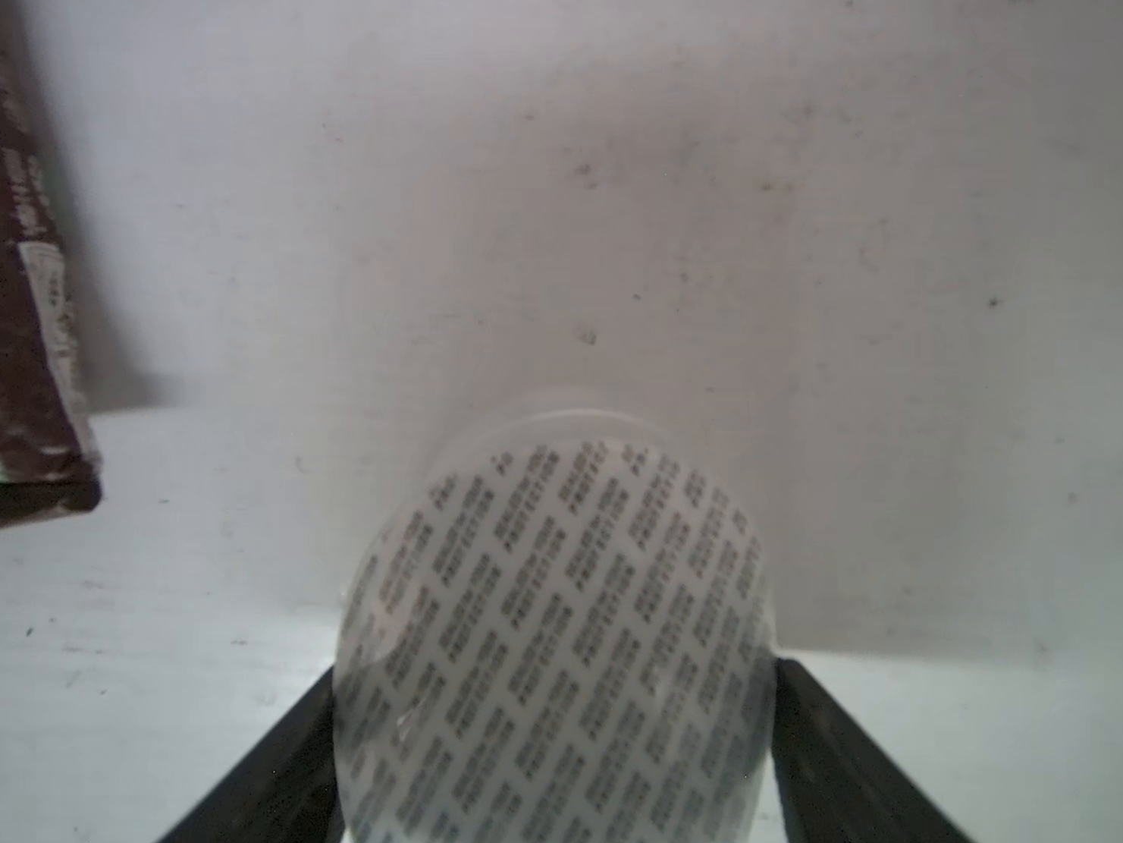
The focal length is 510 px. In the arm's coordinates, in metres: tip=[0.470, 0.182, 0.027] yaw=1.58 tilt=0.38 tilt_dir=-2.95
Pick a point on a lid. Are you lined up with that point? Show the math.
Lid: pixel (559, 655)
Where the gripper would land: (569, 686)
Offset right in the image ≈ -0.001 m
Offset up in the image ≈ 0.018 m
Image right, in the arm's axes = (cos(yaw), sin(yaw)) = (cos(1.58), sin(1.58)) = (-0.009, 1.000)
Image up, in the arm's axes = (-sin(yaw), cos(yaw)) = (-1.000, -0.009)
Move = offset right × image right + offset up × image up = -0.001 × (-0.009, 1.000) + 0.018 × (-1.000, -0.009) = (-0.018, -0.001) m
New position = tip + move = (0.470, 0.182) + (-0.018, -0.001) = (0.452, 0.181) m
Distance to move = √((-0.018)² + (-0.001)²) = 0.018 m
Lined up (within 0.02 m)? 0.018 < 0.02, so yes
